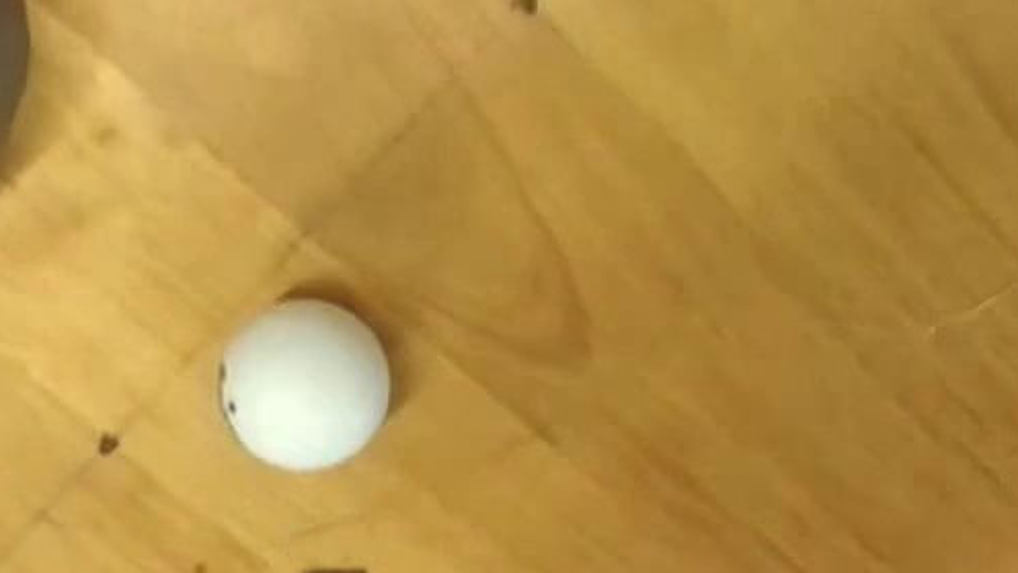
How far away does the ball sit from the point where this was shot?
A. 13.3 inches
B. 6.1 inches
A
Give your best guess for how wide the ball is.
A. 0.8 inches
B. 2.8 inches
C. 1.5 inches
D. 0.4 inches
C
